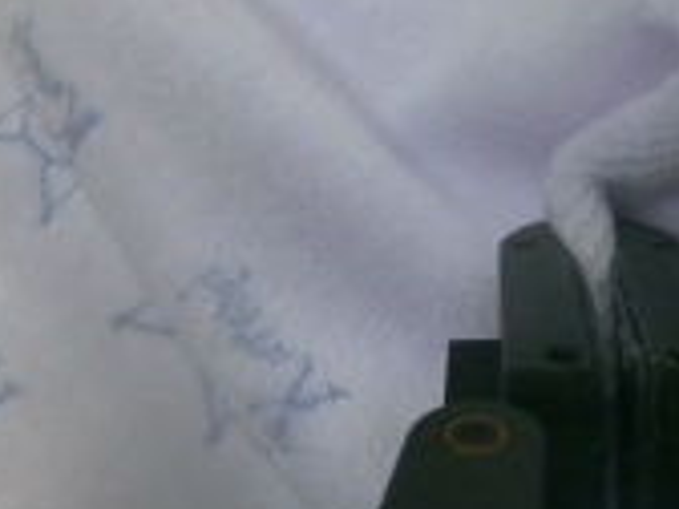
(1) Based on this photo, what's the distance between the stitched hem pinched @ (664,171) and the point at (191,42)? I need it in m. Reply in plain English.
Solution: About 0.098 m.
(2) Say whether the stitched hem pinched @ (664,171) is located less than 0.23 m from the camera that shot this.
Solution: yes
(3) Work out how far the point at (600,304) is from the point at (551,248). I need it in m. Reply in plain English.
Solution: Close to 0.009 m.
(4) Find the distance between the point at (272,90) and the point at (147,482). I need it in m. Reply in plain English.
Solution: 0.064 m or so.
